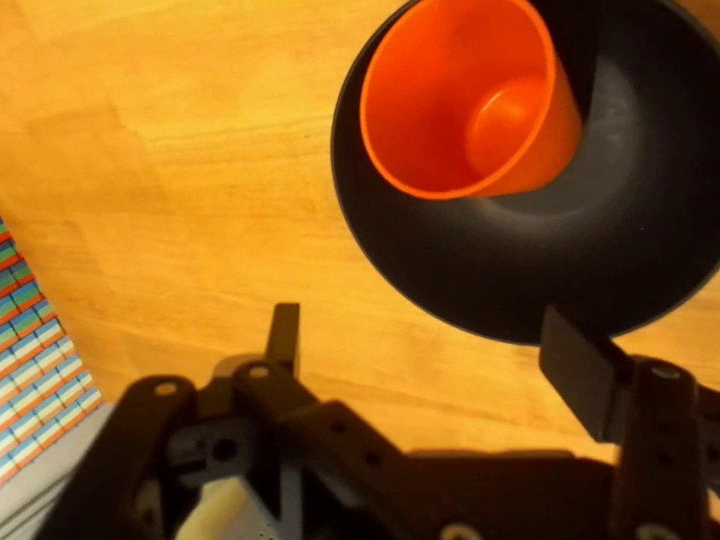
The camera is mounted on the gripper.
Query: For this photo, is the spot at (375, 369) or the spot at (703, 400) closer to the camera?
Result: spot at (703, 400)
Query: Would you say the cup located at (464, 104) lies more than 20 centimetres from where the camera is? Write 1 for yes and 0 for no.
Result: 1
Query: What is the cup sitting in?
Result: A black bowl
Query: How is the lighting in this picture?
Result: The scene is brightly lit with a warm, yellowish tint.
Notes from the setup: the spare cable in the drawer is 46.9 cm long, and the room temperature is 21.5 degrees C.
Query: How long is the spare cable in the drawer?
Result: The spare cable in the drawer is 46.9 cm long.
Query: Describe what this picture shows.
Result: An orange cup lies in a round black bowl on a light wooden surface, with dark gripper parts in the foreground and a colorful patterned area at the left edge.
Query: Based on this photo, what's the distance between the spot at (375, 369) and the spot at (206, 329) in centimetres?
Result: 18.8
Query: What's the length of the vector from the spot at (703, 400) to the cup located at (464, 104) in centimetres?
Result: 19.4
